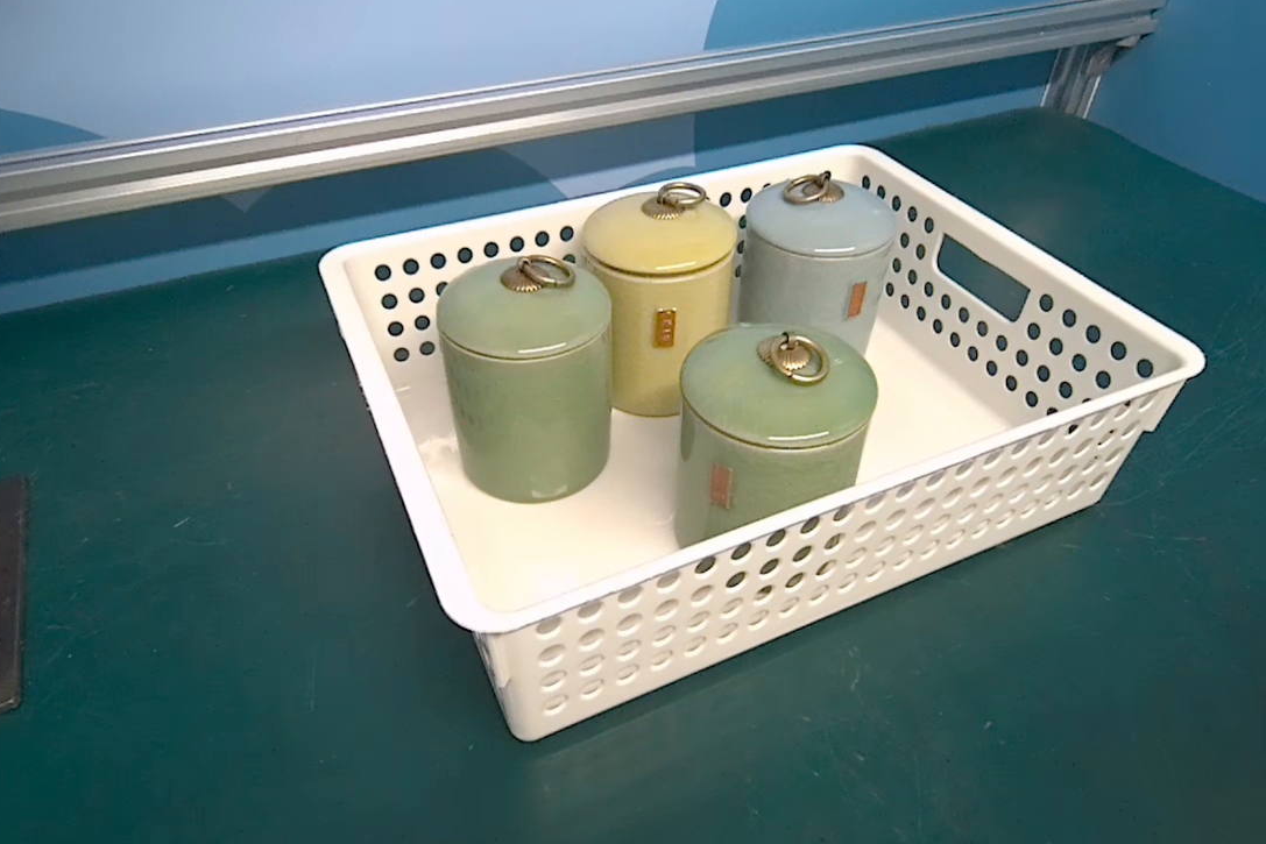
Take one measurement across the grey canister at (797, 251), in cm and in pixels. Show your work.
True size ≈ 7.5 cm
Opposite edges: (746, 239), (886, 273)
Size in pixels = √((886 − 746)² + (273 − 239)²) = 144 px
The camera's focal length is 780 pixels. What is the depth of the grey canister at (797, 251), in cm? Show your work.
Distance from the camera = focal length × true size / size in pixels = 780 × 7.5 / 144 = 40.6 cm
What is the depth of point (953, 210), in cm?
42.6
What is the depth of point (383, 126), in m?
0.508
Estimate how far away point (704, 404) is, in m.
0.300
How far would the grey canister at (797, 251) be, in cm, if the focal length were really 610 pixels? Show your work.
Distance from the camera = focal length × true size / size in pixels = 610 × 7.5 / 144 = 31.8 cm
